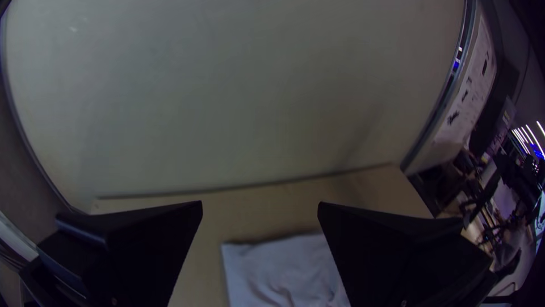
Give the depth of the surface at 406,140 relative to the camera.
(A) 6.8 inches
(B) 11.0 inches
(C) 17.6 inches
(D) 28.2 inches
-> D
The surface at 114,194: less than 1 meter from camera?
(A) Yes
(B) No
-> A
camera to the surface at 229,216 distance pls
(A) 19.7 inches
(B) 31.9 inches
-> A
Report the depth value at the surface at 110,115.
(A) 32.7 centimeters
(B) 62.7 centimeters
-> A
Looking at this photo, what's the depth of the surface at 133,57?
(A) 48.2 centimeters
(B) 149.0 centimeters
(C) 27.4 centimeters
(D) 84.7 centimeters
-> C
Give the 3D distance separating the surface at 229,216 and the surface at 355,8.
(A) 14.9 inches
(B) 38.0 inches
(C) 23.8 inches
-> C
